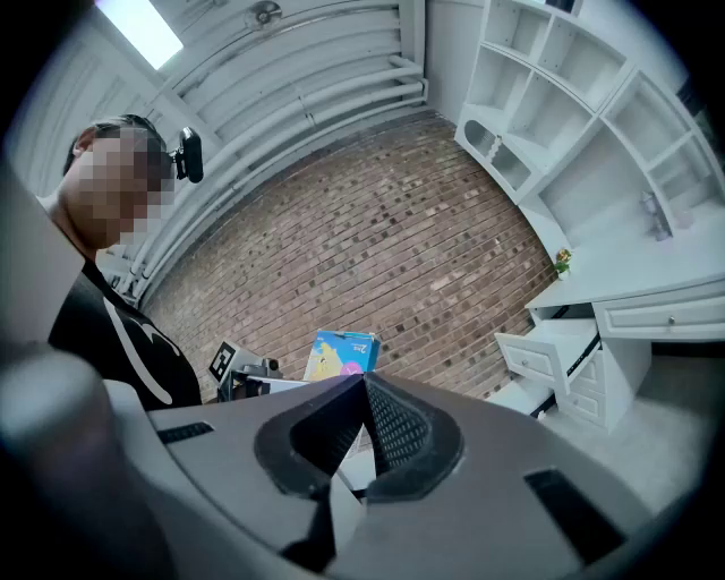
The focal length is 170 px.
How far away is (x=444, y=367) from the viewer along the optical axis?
846 millimetres

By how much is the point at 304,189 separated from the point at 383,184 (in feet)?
1.950

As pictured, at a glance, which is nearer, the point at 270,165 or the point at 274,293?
the point at 274,293

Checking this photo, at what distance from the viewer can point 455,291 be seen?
897 mm

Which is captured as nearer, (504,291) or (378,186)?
(504,291)

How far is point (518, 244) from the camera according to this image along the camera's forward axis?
871 millimetres

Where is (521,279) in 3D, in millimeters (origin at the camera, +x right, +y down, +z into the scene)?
(968, -68, 840)

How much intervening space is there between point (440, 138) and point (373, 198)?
0.845m

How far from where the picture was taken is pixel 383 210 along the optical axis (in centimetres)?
103.2

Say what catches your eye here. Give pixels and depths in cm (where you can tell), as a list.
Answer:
- box (339, 354): 20.3 cm
- drawer (552, 354)

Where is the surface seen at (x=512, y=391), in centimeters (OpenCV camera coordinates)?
(83.4, 57.0, 70.3)

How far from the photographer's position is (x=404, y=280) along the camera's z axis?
0.949 metres

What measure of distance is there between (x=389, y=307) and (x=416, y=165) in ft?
3.358

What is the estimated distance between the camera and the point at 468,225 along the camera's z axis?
938mm

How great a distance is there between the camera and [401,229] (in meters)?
0.995

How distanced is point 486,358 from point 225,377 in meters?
1.116

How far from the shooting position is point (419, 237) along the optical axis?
97.2cm

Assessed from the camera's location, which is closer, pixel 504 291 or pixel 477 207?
pixel 504 291
